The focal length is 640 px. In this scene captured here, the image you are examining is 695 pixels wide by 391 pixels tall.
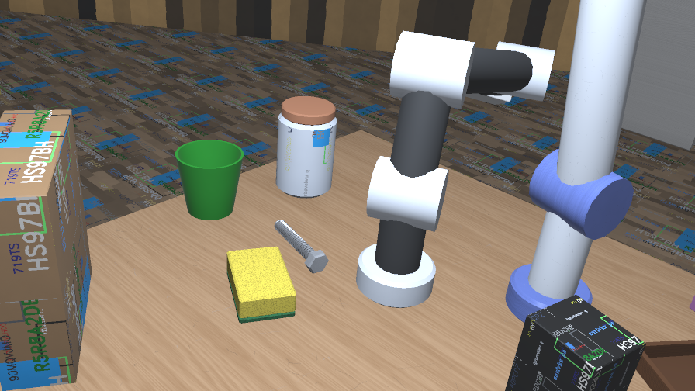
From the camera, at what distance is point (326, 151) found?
886mm

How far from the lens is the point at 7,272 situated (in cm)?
50.8

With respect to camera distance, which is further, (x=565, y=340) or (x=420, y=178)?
(x=420, y=178)

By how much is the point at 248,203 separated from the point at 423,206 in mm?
317

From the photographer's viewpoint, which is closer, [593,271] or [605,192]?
[605,192]

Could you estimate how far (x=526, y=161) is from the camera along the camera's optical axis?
103.20 inches

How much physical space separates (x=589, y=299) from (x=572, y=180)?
0.155 metres

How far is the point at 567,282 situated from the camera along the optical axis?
689 millimetres

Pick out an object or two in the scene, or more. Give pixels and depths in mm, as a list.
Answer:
- cup (209, 183): 804 mm
- bolt (302, 247): 773 mm
- jar (306, 147): 869 mm
- sponge (260, 285): 680 mm

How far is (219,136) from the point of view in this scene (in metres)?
2.567

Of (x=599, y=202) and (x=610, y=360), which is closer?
(x=610, y=360)

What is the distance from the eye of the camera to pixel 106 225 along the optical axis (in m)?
0.809

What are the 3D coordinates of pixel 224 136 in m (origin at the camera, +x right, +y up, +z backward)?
(-0.495, 0.236, -2.565)

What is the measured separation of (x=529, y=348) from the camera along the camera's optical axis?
0.533 m

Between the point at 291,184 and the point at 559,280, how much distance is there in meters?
0.390

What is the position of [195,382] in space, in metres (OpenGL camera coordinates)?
(-0.142, -0.174, -0.593)

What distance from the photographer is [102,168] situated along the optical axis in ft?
7.352

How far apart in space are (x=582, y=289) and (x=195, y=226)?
47.9 cm
